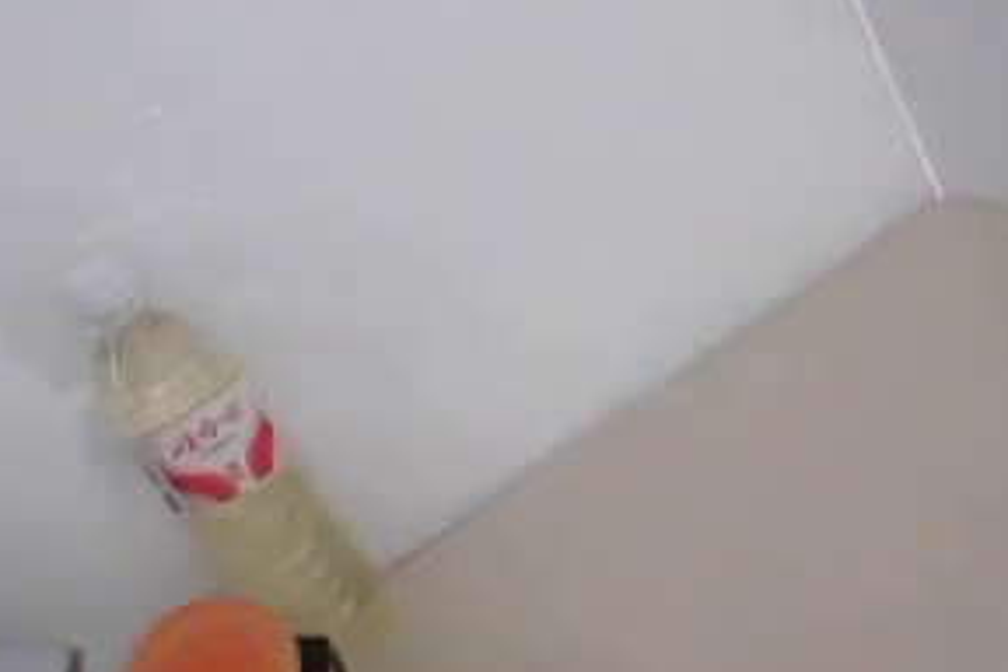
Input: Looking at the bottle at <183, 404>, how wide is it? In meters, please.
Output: Just about 0.057 m.
